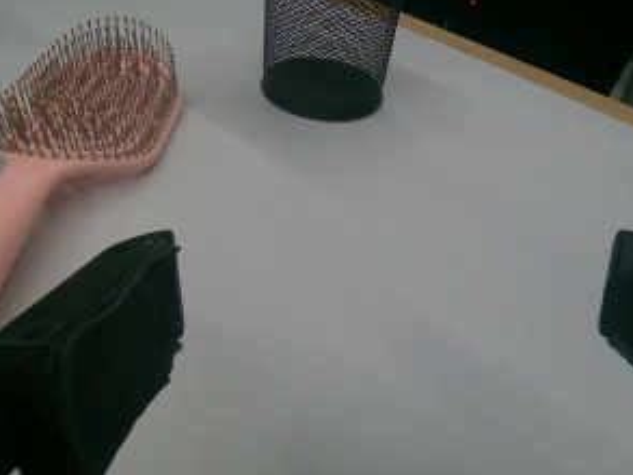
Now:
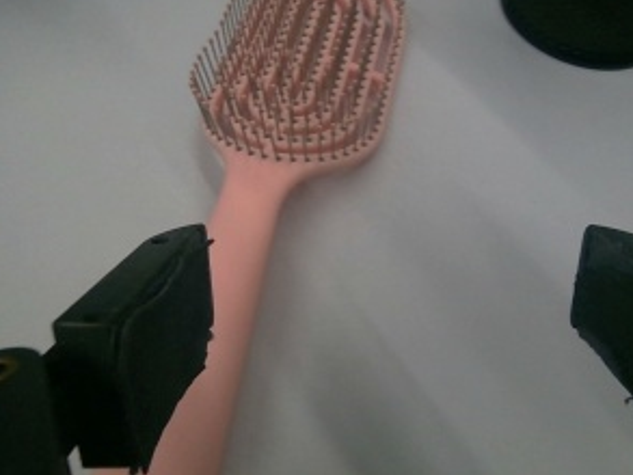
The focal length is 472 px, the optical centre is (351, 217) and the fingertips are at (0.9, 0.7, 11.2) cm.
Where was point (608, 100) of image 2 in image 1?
[339, 138]
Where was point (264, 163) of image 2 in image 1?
[41, 160]
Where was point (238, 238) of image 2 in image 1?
[1, 212]
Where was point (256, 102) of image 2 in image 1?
[44, 136]
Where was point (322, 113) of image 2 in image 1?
[106, 138]
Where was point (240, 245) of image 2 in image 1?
[1, 217]
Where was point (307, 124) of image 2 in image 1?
[87, 142]
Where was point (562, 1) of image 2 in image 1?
[302, 84]
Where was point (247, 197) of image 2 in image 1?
[20, 182]
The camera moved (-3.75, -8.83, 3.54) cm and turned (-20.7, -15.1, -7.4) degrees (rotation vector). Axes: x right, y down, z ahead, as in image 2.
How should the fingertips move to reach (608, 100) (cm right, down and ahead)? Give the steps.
In image 1: (339, 138)
Lens distortion: small
With the camera's turn undone = (339, 138) rotated by (20.7, 15.1, 7.4) degrees = (499, -57)
Parallax in y = -57 - 100 = -157 px
Pixels from centre = -57 - 217 = -274 px
Depth = (focal length * move down - pixels from centre * move ahead) / parallax = (472 * (-8.83) - (-274) * 3.54) / (-157) = (-4167.76 - (-969.96)) / (-157) = -3197.8 / (-157) = 20.4 cm
Right of the camera = (x - centre x) * depth / focal length = (608 - 351) * 20.4 / 472 = 11.1 cm
Down from the camera = (y - centre y) * depth / focal length = (100 - 217) * 20.4 / 472 = -5.1 cm
Offset = (right, down, depth) - fingertips = (11.1, -5.1, 20.4) - (0.9, 0.7, 11.2) = (10.2, -5.8, 9.2) cm
Between the fingers? no
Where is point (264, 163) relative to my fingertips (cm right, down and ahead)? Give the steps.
In image 1: (41, 160)
Lens distortion: small
With the camera's turn undone = (41, 160) rotated by (20.7, 15.1, 7.4) degrees = (191, -43)
Parallax in y = -43 - 163 = -206 px
Pixels from centre = -43 - 217 = -260 px
Depth = (focal length * move down - pixels from centre * move ahead) / parallax = (472 * (-8.83) - (-260) * 3.54) / (-206) = (-4167.76 - (-920.4)) / (-206) = -3247.36 / (-206) = 15.8 cm
Right of the camera = (x - centre x) * depth / focal length = (264 - 351) * 15.8 / 472 = -2.9 cm
Down from the camera = (y - centre y) * depth / focal length = (163 - 217) * 15.8 / 472 = -1.8 cm
Offset = (right, down, depth) - fingertips = (-2.9, -1.8, 15.8) - (0.9, 0.7, 11.2) = (-3.8, -2.5, 4.6) cm
Between the fingers? no
